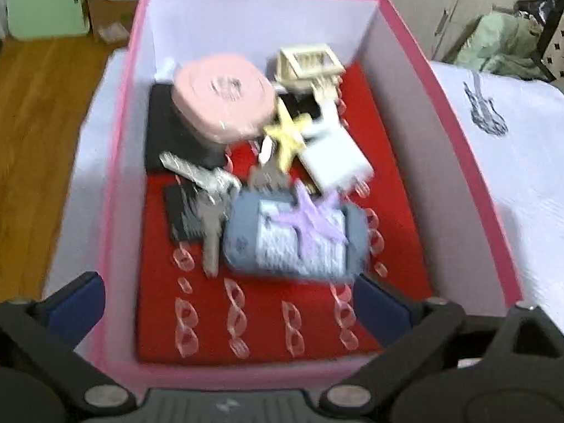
the pink box at pixel (x=186, y=20) observed depth ... 0.34 meters
gripper opening for the pink case at pixel (x=225, y=99) ... 0.08 meters
range the pink case at pixel (x=225, y=99) to the pink box at pixel (x=186, y=20) ... 0.09 meters
